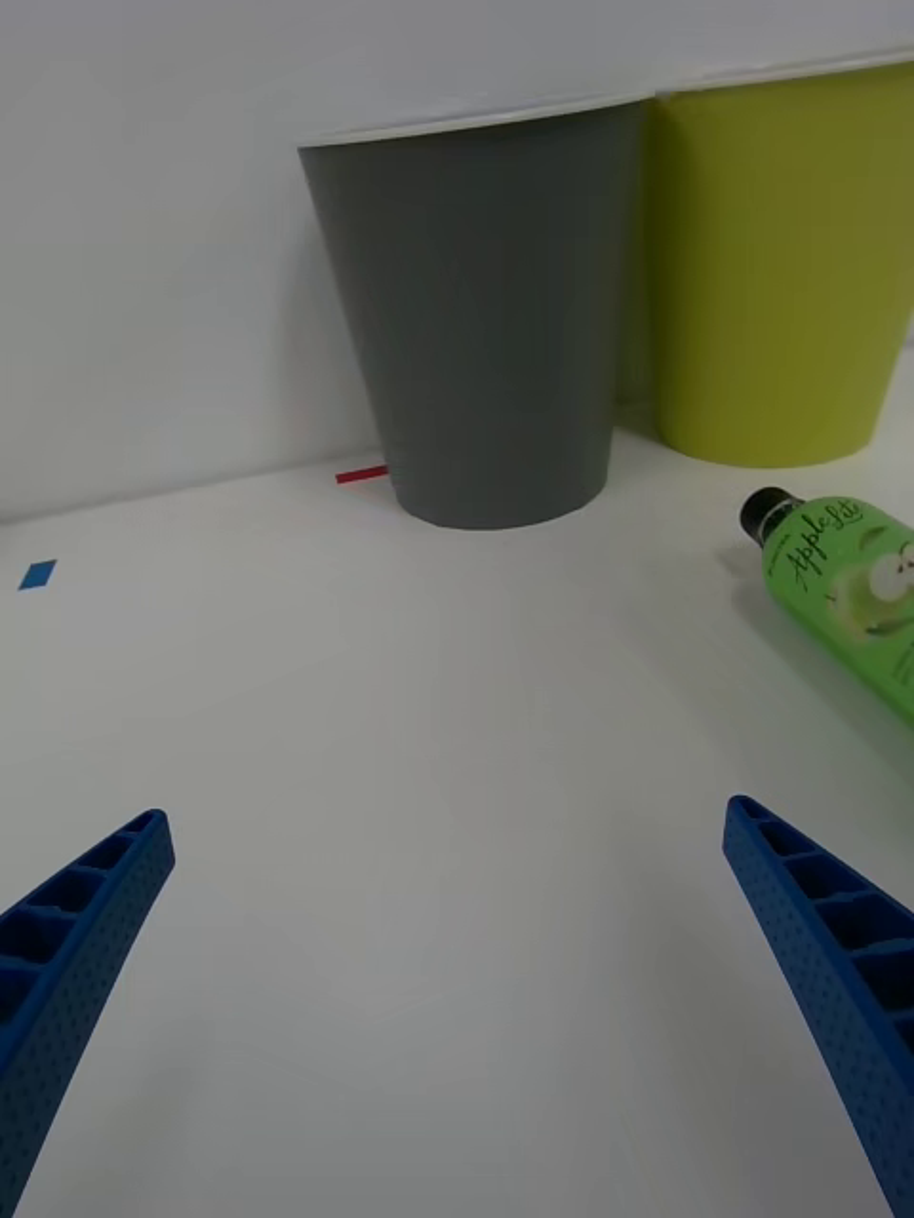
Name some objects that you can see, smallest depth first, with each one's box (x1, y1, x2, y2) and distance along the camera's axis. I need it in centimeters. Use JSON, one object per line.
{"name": "green bottle", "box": [741, 487, 914, 723], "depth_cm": 32.3}
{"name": "gray cup", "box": [301, 103, 640, 529], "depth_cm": 38.6}
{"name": "yellow cup", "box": [646, 63, 914, 466], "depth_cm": 41.5}

